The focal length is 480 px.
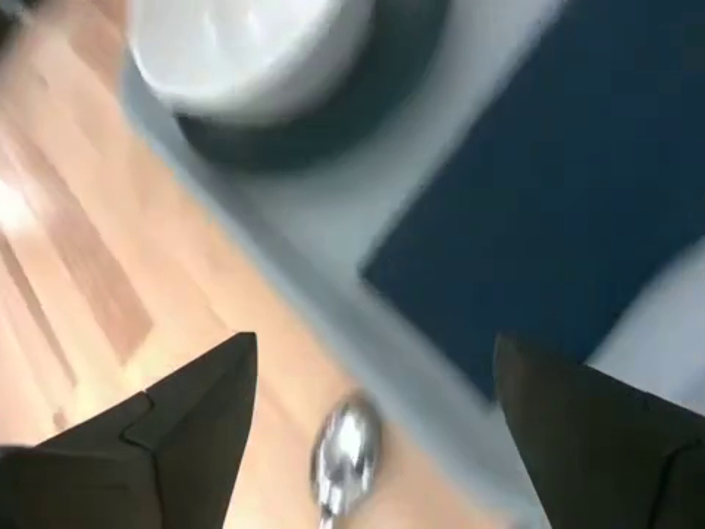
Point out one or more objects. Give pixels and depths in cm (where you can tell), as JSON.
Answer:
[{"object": "pale wooden bench", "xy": [49, 265], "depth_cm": 40.9}, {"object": "light grey-blue plastic tray", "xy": [300, 303]}, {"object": "folded dark navy napkin", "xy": [595, 175], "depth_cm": 23.0}, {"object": "silver metal spoon", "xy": [344, 448], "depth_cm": 26.2}, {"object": "dark teal round plate", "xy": [344, 103], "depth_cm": 30.2}, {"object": "white bowl", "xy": [248, 52]}]

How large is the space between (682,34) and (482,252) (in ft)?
0.436

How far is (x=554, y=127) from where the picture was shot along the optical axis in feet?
0.797

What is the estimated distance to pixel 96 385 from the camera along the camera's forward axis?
358mm

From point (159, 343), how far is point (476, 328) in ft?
0.736

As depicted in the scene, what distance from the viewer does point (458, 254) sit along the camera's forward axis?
0.252 metres

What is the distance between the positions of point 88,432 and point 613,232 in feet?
0.742

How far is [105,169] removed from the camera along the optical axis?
1.298 feet

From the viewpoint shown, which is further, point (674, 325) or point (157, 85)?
point (157, 85)

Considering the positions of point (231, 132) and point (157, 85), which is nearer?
point (157, 85)

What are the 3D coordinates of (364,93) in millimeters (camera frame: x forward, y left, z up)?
(297, -7, 106)

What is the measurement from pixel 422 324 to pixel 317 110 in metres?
0.153

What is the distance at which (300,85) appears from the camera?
0.795 ft

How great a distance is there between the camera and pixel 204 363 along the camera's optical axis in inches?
3.36

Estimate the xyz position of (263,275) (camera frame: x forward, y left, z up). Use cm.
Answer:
(30.9, 5.8, -0.7)

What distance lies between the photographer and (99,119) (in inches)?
16.18

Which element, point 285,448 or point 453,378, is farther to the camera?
point 285,448

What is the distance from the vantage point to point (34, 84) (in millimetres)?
467
